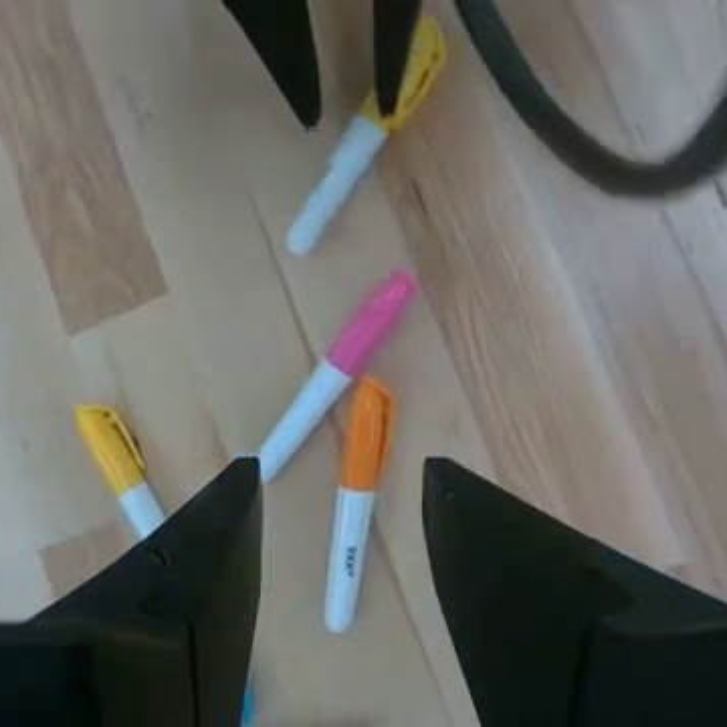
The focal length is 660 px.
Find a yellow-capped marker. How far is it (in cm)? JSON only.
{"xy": [364, 138], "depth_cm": 22.1}
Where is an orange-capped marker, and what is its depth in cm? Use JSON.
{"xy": [372, 400], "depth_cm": 22.1}
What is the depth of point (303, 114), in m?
0.221
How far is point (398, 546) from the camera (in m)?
0.226
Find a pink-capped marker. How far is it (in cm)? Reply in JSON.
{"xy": [382, 312], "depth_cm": 21.6}
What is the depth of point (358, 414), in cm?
22.1
